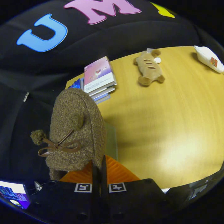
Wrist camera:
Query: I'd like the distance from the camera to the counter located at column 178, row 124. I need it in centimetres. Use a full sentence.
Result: The camera sees the counter located at column 178, row 124 at a depth of 31.9 cm.
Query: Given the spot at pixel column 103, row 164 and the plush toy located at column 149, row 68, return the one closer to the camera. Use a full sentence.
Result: In the comparison between the spot at pixel column 103, row 164 and the plush toy located at column 149, row 68, the closer to the camera is the spot at pixel column 103, row 164.
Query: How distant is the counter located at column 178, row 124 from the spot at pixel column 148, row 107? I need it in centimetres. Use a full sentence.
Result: A string stretched from the spot at pixel column 148, row 107 to the counter located at column 178, row 124 would measure 15.0 cm.
